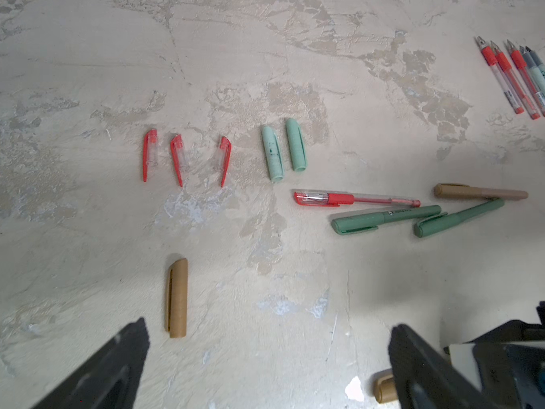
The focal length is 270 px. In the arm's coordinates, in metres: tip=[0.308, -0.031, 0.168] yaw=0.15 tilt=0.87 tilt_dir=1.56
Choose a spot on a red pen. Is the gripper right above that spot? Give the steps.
Red pen: at (308, 198)
Going straight down, the gripper lands at: (232, 320)
Error right in the image ≈ 0.073 m
Error up in the image ≈ 0.108 m
Image right, in the arm's axes = (cos(yaw), sin(yaw)) = (cos(0.15), sin(0.15)) = (0.989, 0.149)
Image up, in the arm's axes = (-sin(yaw), cos(yaw)) = (-0.149, 0.989)
Move = error right × image right + error up × image up = 0.073 × (0.989, 0.149) + 0.108 × (-0.149, 0.989) = (0.056, 0.118) m
Target = tip + move = (0.308, -0.031) + (0.056, 0.118) = (0.364, 0.087) m
Length of the move = √(0.056² + 0.118²) = 0.131 m
Lined up (within 0.02 m)? 0.131 ≥ 0.02, so no
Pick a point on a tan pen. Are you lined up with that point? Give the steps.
Tan pen: at (446, 190)
Going straight down, the gripper lands at: (232, 320)
Error right in the image ≈ 0.246 m
Error up in the image ≈ 0.128 m
Image right, in the arm's axes = (cos(yaw), sin(yaw)) = (cos(0.15), sin(0.15)) = (0.989, 0.149)
Image up, in the arm's axes = (-sin(yaw), cos(yaw)) = (-0.149, 0.989)
Move = error right × image right + error up × image up = 0.246 × (0.989, 0.149) + 0.128 × (-0.149, 0.989) = (0.224, 0.163) m
Target = tip + move = (0.308, -0.031) + (0.224, 0.163) = (0.532, 0.132) m
Length of the move = √(0.224² + 0.163²) = 0.277 m
Lined up (within 0.02 m)? 0.277 ≥ 0.02, so no
